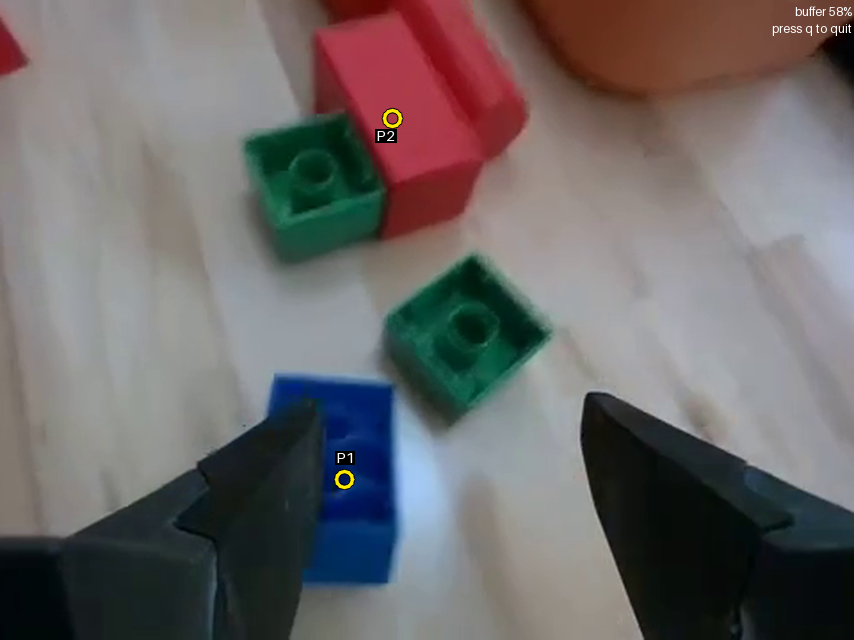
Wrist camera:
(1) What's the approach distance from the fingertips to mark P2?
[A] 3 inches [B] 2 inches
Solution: A
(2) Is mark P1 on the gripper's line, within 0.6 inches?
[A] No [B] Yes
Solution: A
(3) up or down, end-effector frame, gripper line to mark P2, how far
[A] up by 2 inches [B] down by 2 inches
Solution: A
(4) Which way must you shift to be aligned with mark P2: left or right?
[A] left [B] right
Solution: A
